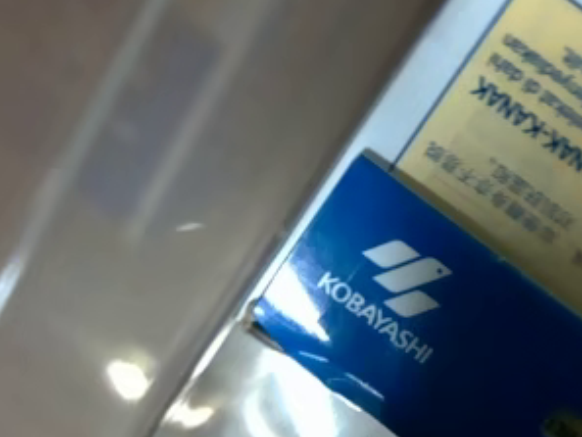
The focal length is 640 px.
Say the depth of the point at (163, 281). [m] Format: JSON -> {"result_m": 0.126}
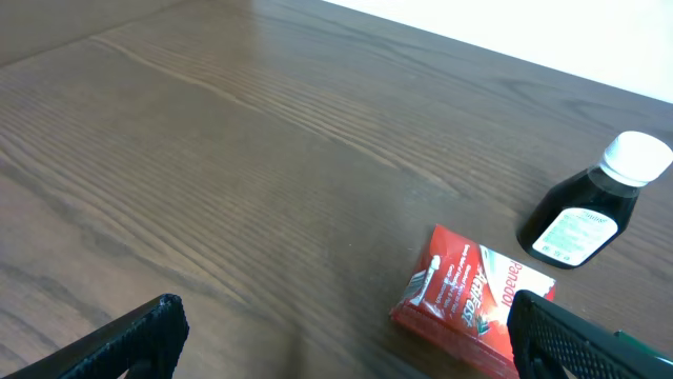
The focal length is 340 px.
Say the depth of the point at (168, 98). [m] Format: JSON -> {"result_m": 0.377}
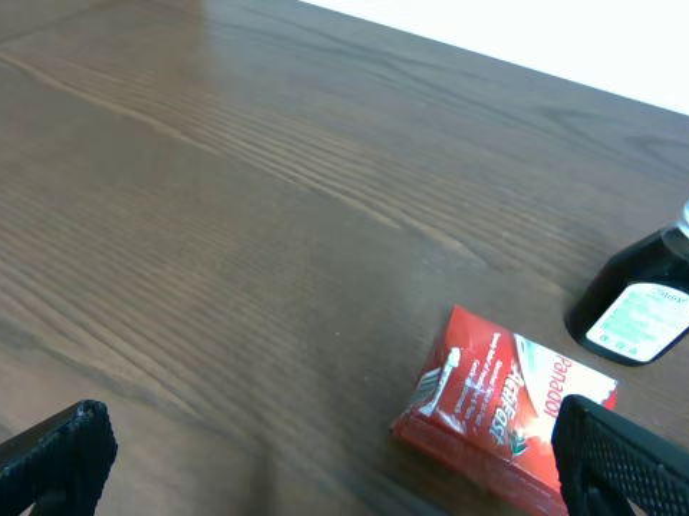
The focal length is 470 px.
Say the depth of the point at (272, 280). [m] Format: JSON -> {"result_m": 0.288}
